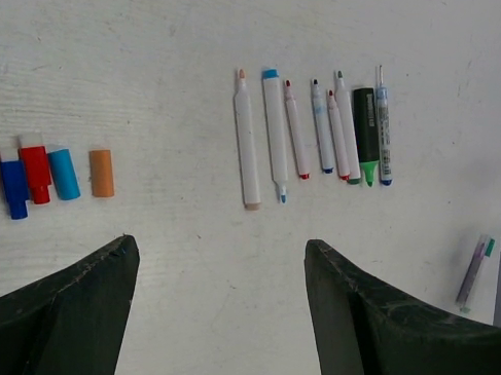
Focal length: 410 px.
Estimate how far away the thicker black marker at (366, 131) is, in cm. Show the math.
Actual span ≈ 9.4 cm
Edge pixels: (362, 89), (372, 181)
Span in pixels = √((372 - 362)² + (181 - 89)²) = 93 px
Depth = focal length · actual span / span in pixels = 410 · 9.4 / 93 = 41.4 cm
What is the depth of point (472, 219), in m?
0.585
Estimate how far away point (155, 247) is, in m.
0.293
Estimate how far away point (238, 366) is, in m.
0.352
